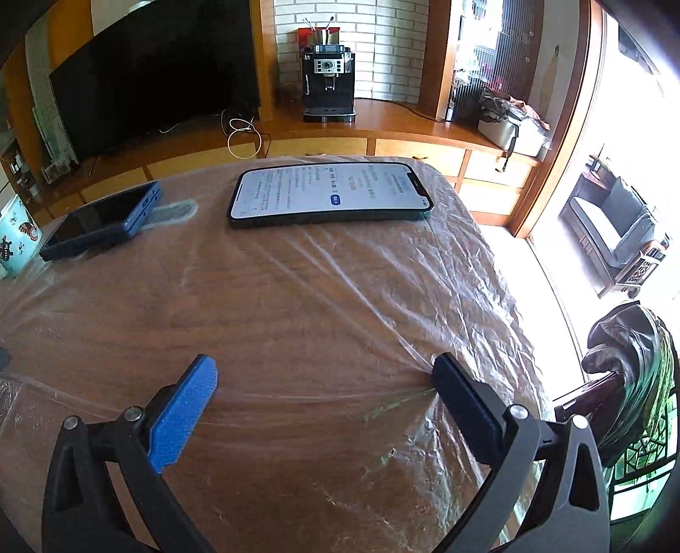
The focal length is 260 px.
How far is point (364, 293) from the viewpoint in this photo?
0.136 meters

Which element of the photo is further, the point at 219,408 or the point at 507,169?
the point at 507,169

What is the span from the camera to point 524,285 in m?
1.085

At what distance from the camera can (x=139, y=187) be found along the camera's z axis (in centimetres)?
18.3

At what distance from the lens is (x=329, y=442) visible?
94 millimetres

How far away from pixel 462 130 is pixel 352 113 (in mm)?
573

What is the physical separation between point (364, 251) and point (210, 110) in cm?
128.9

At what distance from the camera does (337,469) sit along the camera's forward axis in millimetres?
87

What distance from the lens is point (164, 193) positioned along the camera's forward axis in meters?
0.197

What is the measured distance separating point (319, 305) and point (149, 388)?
0.100 meters

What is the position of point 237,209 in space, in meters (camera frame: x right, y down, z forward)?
(-0.062, -0.053, 0.168)

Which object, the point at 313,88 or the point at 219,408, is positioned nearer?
the point at 219,408

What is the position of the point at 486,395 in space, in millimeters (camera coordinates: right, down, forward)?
(56, 38, 73)

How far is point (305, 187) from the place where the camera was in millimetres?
180

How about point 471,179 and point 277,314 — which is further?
point 471,179

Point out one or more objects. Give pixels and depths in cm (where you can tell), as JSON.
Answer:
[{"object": "draped garment", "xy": [629, 366]}, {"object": "lit phone", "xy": [332, 192], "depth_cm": 17.6}]

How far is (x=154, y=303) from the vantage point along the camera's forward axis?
132mm

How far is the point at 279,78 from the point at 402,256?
1506 millimetres
